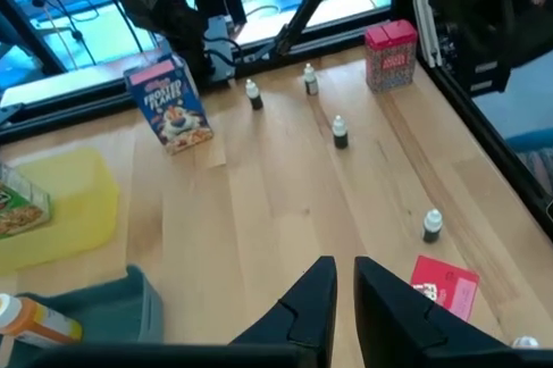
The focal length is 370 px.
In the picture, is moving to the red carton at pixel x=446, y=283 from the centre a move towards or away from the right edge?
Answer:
towards
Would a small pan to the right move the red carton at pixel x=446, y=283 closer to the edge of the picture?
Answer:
no
